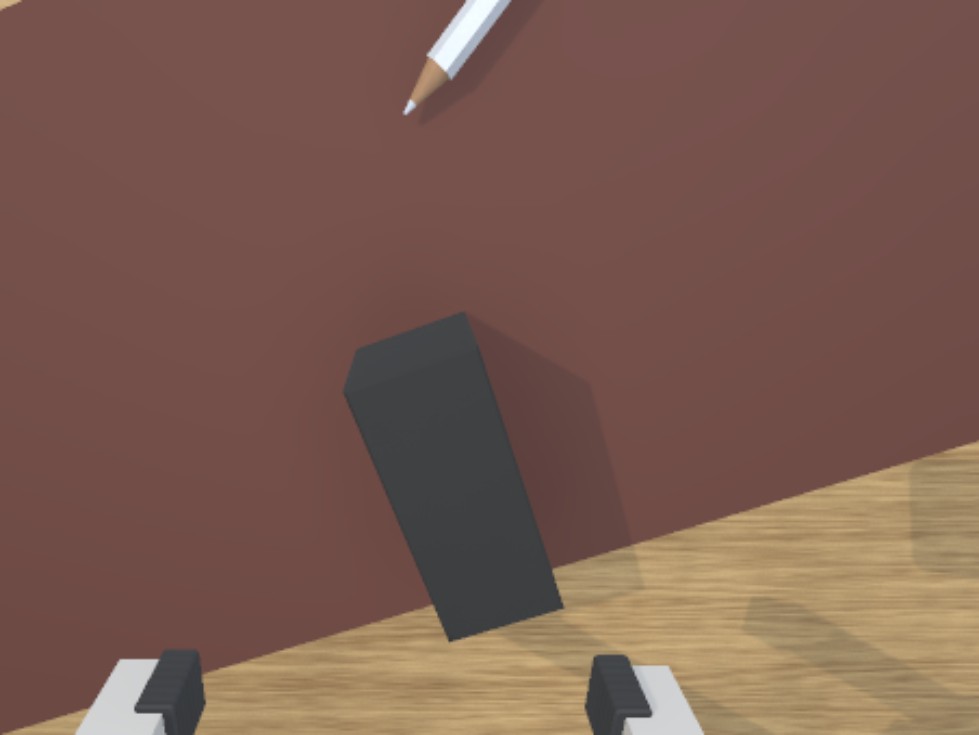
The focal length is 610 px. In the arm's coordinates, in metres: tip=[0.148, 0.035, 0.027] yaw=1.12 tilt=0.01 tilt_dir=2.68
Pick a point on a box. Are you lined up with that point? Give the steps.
Box: at (451, 475)
Where the gripper would land: (402, 487)
Offset right in the picture ≈ 0.012 m
Offset up in the picture ≈ 0.026 m
Picture right, in the arm's axes = (cos(yaw), sin(yaw)) = (cos(1.12), sin(1.12)) = (0.436, 0.900)
Picture up, in the arm's axes = (-sin(yaw), cos(yaw)) = (-0.900, 0.436)
Move = offset right × picture right + offset up × picture up = 0.012 × (0.436, 0.900) + 0.026 × (-0.900, 0.436) = (-0.018, 0.022) m
Goal = tip + move = (0.148, 0.035) + (-0.018, 0.022) = (0.130, 0.057) m
Distance to move = √((-0.018)² + 0.022²) = 0.028 m
Lined up (within 0.02 m)? 0.028 ≥ 0.02, so no
